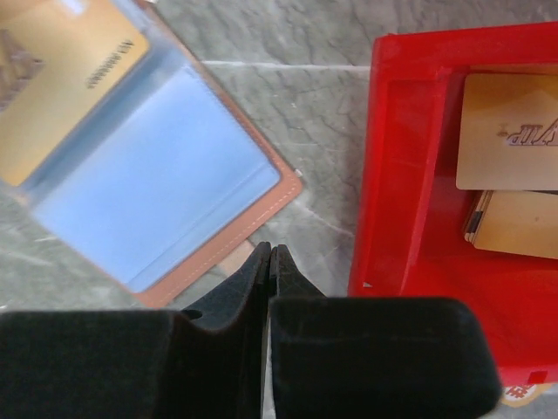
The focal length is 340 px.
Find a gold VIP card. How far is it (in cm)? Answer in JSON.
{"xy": [508, 141], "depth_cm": 16.2}
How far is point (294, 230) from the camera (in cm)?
18.0
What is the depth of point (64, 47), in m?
0.13
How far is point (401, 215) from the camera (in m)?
0.14
